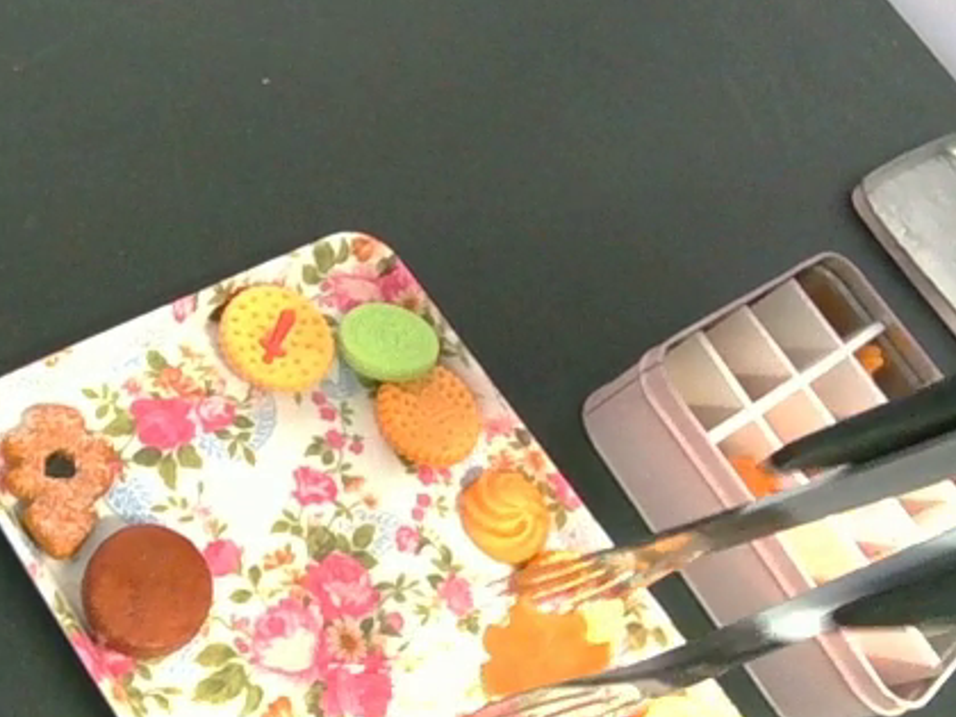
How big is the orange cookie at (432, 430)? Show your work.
Physical size: about 3.8 cm
Opposite edges: (417, 381), (444, 466)
Apparent size = sqrt((444 - 417)^2 + (466 - 381)^2) = 89 px
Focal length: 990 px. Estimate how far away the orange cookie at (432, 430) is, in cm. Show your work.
Depth = focal length * physical size / apparent size = 990 * 3.8 / 89 = 42.3 cm
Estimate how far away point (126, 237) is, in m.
0.418
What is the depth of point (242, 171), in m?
0.461
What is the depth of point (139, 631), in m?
0.324
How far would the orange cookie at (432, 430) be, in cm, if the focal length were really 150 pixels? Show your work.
Depth = focal length * physical size / apparent size = 150 * 3.8 / 89 = 6.4 cm
